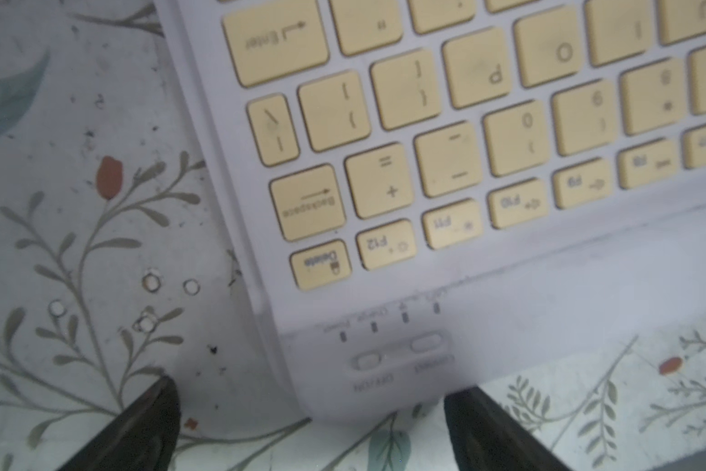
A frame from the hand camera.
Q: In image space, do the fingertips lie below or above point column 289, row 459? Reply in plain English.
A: In the photo, the fingertips are above point column 289, row 459.
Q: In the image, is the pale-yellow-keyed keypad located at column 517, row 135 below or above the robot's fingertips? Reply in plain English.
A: The pale-yellow-keyed keypad located at column 517, row 135 appears above the robot's fingertips in the image.
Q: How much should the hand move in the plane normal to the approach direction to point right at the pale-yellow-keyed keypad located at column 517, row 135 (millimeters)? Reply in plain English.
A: The sideways and vertical offset from the gripper's axis to the pale-yellow-keyed keypad located at column 517, row 135 is 49 mm right and 71 mm up.
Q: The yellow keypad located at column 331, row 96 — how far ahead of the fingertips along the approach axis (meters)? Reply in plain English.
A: Measured along the approach axis, the fingertips are short of the yellow keypad located at column 331, row 96 by 0.015 m.
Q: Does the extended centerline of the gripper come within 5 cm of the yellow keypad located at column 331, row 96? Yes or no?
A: no
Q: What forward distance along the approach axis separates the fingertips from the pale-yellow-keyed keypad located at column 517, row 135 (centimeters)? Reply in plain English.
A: The approach-axis offset between the TCP and the pale-yellow-keyed keypad located at column 517, row 135 is 1.6 cm.
